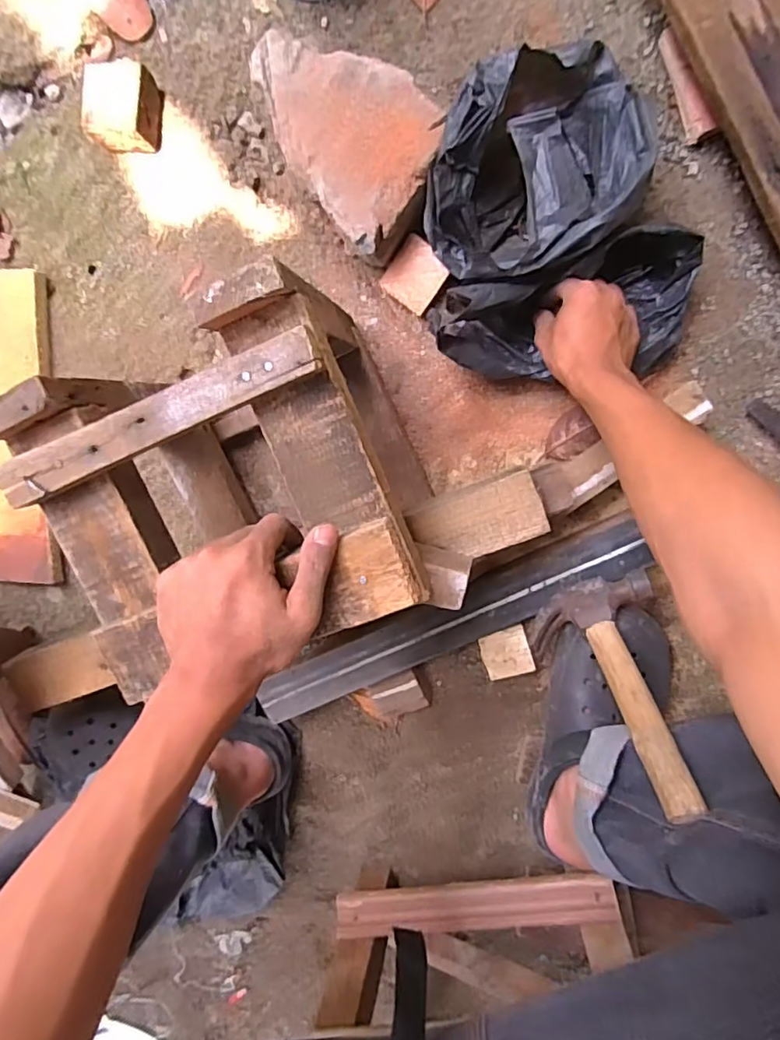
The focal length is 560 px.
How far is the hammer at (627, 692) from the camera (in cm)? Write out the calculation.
Opposite edges: (611, 584), (671, 823)
True size parallel to the image plane ≈ 21.4 cm
Size in pixels = √((671 - 611)² + (823 - 584)²) = 246 px
Distance = focal length × true size / size in pixels = 560 × 21.4 / 246 = 48.7 cm
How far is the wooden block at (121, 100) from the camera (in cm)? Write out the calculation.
Opposite edges: (123, 58), (123, 154)
True size parallel to the image plane ≈ 9.8 cm
Size in pixels = 154 - 58 = 96 px
Distance = focal length × true size / size in pixels = 560 × 9.8 / 96 = 57.2 cm
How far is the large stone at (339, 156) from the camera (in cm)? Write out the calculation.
Opposite edges: (261, 36), (419, 216)
True size parallel to the image plane ≈ 23.1 cm
Size in pixels = √((419 - 261)² + (216 - 36)²) = 240 px
Distance = focal length × true size / size in pixels = 560 × 23.1 / 240 = 53.9 cm
